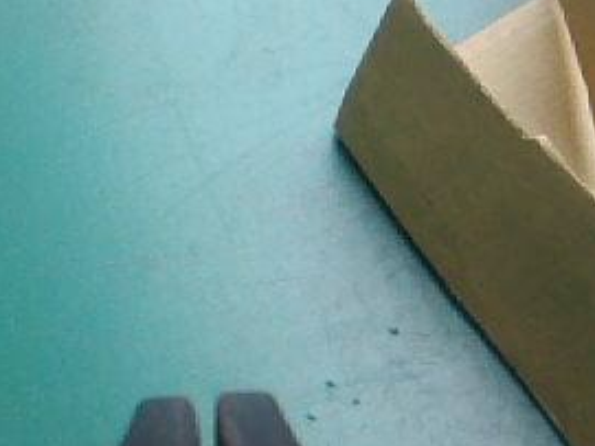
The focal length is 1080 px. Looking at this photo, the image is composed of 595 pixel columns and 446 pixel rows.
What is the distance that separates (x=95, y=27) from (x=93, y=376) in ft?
0.445

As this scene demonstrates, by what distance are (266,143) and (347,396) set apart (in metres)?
0.097

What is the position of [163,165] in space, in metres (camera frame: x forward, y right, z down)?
(0.400, -0.050, -0.021)

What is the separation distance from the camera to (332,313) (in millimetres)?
387

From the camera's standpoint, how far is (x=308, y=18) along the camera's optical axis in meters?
0.418

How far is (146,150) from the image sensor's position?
40.1cm

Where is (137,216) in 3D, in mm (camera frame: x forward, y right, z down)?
(394, -59, -2)

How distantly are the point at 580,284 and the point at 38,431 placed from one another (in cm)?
18.6

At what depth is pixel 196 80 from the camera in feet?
1.344

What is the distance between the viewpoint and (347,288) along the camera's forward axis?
1.278ft

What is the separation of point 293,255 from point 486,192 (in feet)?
0.289

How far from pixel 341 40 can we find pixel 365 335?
0.372 ft

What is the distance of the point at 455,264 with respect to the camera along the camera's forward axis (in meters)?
0.372

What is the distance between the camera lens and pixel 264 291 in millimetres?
388

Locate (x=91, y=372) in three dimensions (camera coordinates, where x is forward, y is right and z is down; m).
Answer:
(0.377, -0.072, 0.053)

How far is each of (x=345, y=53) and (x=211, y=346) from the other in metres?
0.123

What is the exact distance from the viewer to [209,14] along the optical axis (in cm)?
41.8

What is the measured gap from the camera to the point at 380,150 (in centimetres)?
37.5
